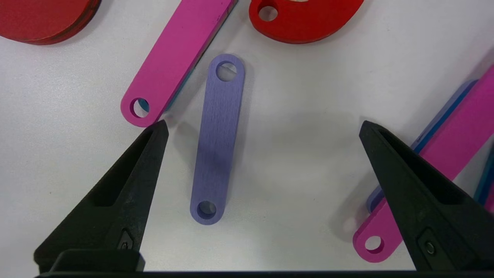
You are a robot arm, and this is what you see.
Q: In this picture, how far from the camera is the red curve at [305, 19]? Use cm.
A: approx. 11.9cm
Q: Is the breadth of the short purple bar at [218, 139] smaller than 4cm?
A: yes
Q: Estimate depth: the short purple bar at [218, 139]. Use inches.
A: approx. 4.9in
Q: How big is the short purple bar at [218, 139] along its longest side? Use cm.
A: approx. 8.8cm
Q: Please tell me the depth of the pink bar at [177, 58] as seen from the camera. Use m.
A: approx. 0.118m
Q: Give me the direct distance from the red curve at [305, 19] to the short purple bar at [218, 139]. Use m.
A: approx. 0.072m
